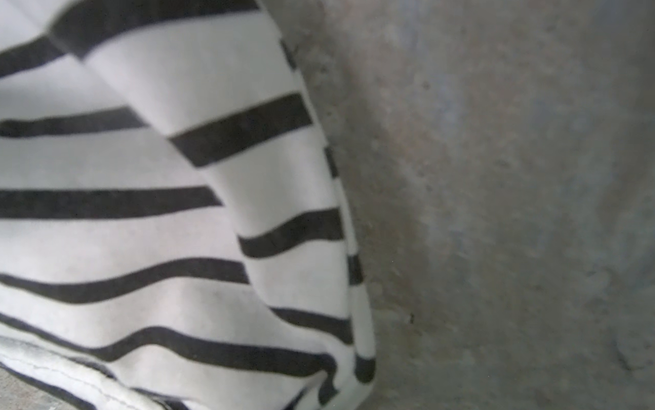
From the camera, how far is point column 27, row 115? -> I'd estimate 2.5 inches.
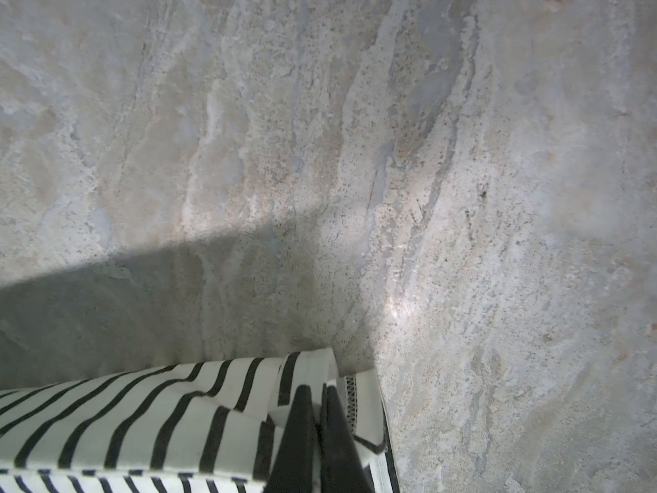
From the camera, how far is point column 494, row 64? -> I'd estimate 5.0 inches.
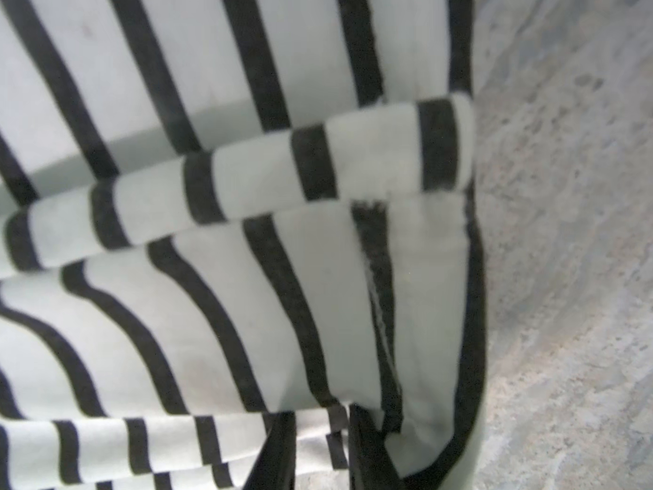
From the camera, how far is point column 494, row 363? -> I'd estimate 3.6 inches.
